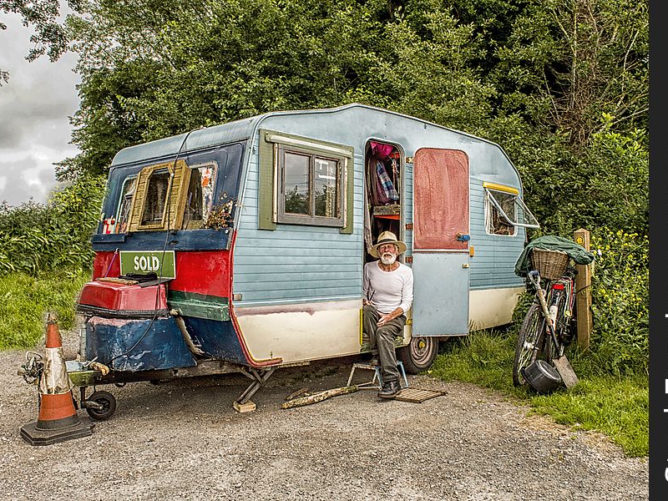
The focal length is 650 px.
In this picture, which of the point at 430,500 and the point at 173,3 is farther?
the point at 173,3

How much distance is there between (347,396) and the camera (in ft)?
21.2

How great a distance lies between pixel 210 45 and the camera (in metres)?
15.0

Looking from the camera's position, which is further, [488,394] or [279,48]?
[279,48]

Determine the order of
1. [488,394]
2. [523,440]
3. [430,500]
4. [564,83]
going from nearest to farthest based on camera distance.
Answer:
[430,500] → [523,440] → [488,394] → [564,83]

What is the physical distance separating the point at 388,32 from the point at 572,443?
12514mm

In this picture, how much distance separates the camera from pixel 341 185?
623cm

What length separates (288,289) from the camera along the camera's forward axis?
5772 mm

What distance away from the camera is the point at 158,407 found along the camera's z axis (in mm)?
6120

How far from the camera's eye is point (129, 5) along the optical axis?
21876 mm

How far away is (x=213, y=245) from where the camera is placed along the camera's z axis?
541cm

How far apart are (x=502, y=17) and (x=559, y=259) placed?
11782 millimetres

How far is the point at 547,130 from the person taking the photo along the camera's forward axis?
13.2 metres

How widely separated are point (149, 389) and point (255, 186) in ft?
8.81

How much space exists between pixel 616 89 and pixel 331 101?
19.4 feet

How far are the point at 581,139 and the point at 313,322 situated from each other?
891 cm

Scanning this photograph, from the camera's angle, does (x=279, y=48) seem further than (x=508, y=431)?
Yes

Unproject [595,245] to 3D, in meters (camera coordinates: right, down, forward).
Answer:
(3.20, -0.07, 7.93)

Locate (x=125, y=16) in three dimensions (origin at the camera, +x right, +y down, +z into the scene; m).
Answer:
(-6.86, -7.71, 21.55)

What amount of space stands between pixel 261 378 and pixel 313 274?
109cm

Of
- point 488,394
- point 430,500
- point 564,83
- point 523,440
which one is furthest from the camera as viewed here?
point 564,83

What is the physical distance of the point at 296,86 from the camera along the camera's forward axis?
14677 mm

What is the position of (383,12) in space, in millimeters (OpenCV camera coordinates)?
(1353, -6489, 17718)
